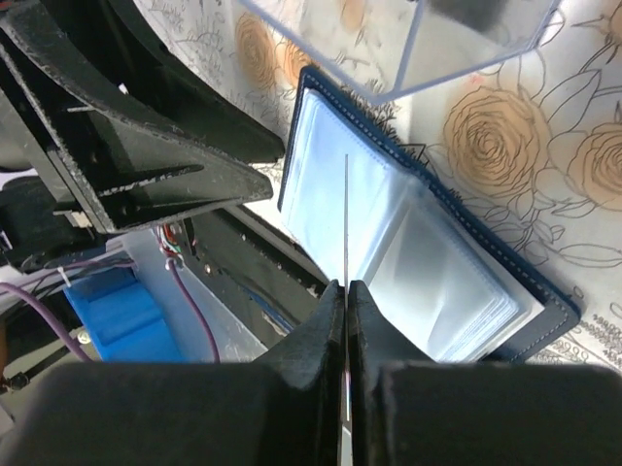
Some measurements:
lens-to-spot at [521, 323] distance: 5.7 inches
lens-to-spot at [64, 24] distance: 7.8 inches
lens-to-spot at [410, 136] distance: 6.6 inches
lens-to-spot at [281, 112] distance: 9.3 inches
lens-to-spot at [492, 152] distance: 5.6 inches
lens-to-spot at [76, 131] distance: 7.5 inches
